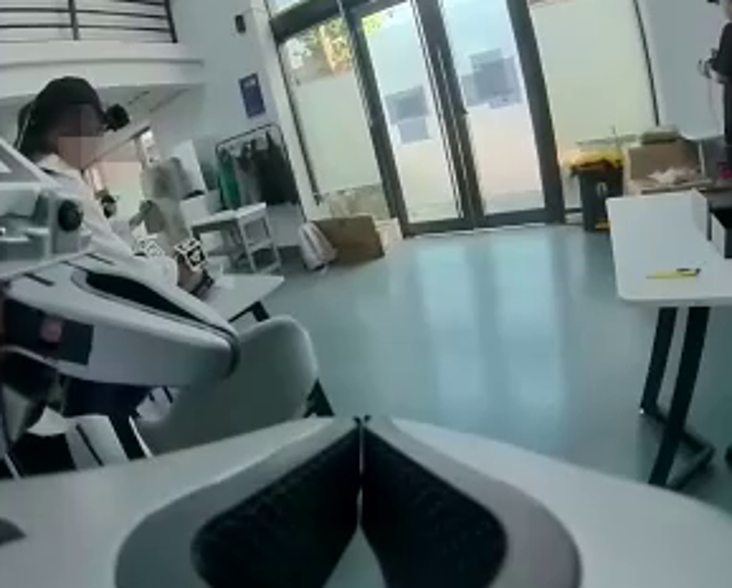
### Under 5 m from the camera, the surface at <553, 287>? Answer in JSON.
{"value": true}

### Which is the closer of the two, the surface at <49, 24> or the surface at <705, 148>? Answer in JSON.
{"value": "surface at <705, 148>"}

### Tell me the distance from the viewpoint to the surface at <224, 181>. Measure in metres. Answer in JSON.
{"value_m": 3.99}

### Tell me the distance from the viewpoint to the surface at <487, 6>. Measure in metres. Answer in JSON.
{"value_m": 2.70}

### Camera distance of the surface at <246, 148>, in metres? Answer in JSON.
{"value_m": 3.87}

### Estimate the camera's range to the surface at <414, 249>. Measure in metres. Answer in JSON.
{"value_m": 3.64}

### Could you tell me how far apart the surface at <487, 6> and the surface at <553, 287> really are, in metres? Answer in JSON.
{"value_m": 2.53}

